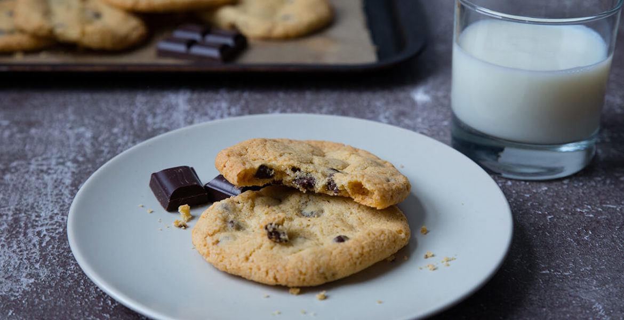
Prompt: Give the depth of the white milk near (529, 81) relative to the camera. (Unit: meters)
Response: ~0.41m

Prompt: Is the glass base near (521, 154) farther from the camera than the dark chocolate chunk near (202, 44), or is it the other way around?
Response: The dark chocolate chunk

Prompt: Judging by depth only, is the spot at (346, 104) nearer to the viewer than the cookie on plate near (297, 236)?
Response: No

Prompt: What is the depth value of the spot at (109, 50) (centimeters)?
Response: ~57cm

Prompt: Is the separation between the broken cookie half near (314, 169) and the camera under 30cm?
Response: No

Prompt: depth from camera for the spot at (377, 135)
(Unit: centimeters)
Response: ~44cm

